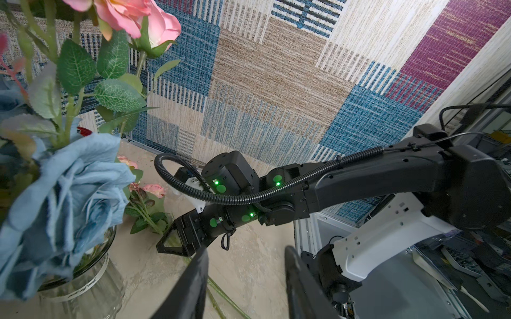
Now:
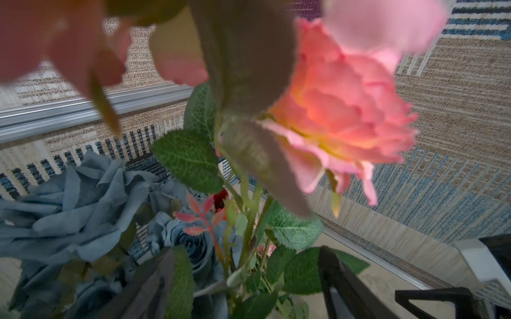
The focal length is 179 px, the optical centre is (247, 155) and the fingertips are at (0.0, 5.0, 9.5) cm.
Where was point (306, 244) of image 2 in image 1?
[129, 109]
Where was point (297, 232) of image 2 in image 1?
[120, 100]
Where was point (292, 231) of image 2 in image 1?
[116, 99]
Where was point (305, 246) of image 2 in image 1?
[127, 110]
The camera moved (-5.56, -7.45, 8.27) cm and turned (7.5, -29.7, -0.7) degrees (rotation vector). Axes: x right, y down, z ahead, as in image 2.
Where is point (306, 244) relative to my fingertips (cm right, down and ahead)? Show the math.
Same point in image 1: (129, 109)
Lens distortion: small, but non-square pixels can throw off triangulation
Depth ≈ 12.7 cm
Right of the camera ≈ 4.2 cm
Down from the camera ≈ 6.0 cm
Offset = (right, down, depth) − fingertips = (4.2, 6.0, 12.7) − (0.0, 5.0, 9.5) = (4.2, 1.0, 3.2) cm
Between the fingers? no
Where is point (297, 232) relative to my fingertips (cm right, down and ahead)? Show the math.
Same point in image 1: (120, 100)
Lens distortion: small, but non-square pixels can throw off triangulation
Depth ≈ 12.7 cm
Right of the camera ≈ 3.6 cm
Down from the camera ≈ 5.2 cm
Offset = (right, down, depth) − fingertips = (3.6, 5.2, 12.7) − (0.0, 5.0, 9.5) = (3.6, 0.2, 3.2) cm
Between the fingers? no
